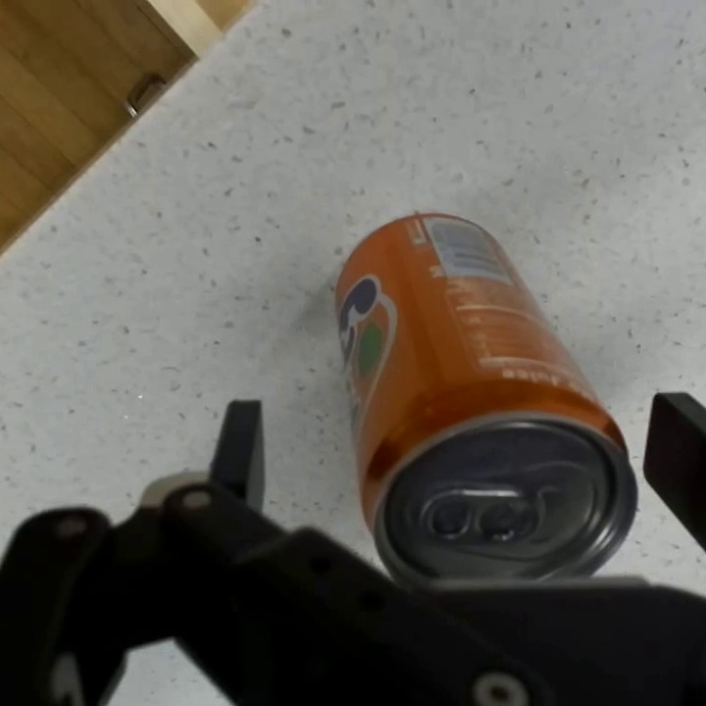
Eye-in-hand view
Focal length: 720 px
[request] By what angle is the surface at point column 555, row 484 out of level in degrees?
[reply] 0
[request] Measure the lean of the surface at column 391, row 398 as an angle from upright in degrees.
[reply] 2
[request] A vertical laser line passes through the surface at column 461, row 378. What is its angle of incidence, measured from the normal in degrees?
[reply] 89
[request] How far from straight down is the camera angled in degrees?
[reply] 32
